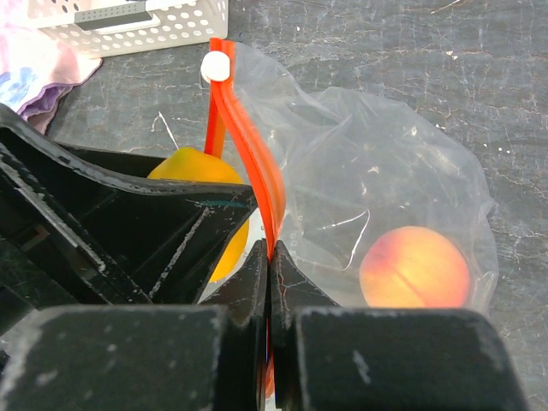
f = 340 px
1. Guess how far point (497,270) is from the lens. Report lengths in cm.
30.1
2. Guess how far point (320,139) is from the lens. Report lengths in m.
0.350
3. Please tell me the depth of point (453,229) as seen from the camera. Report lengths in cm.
31.4
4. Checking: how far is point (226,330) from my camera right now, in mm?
37
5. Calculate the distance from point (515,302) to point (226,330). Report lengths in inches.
13.7
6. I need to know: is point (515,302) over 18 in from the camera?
No.
